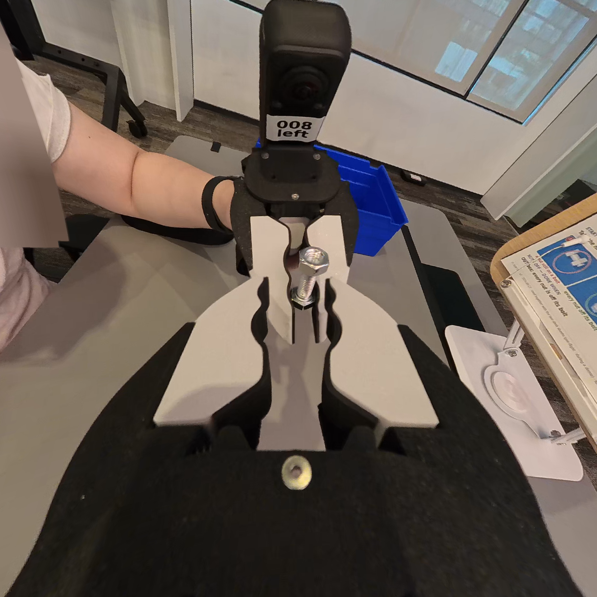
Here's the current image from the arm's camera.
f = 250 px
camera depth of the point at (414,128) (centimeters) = 247
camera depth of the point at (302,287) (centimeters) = 16
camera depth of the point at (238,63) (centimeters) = 213
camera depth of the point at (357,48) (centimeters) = 210
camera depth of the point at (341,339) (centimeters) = 9
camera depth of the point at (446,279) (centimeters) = 55
